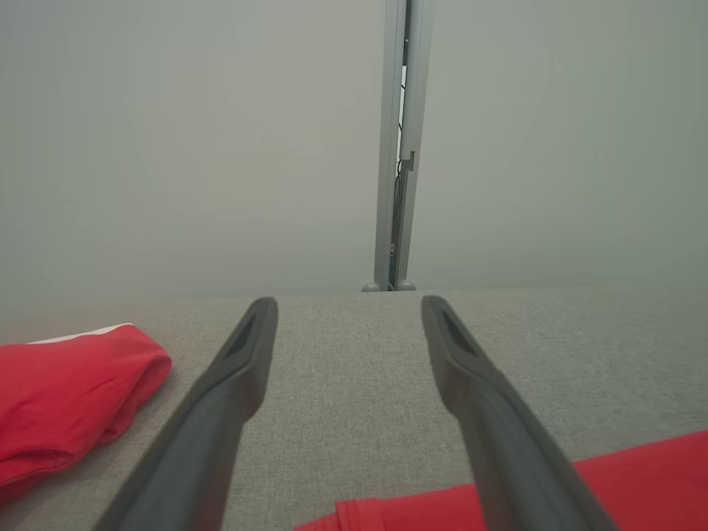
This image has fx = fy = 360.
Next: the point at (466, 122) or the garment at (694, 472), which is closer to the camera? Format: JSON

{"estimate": "garment at (694, 472)"}

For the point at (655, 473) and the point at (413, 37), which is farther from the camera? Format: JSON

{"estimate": "point at (413, 37)"}

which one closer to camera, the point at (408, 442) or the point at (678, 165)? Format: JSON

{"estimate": "point at (408, 442)"}

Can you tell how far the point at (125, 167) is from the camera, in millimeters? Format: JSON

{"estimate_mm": 625}

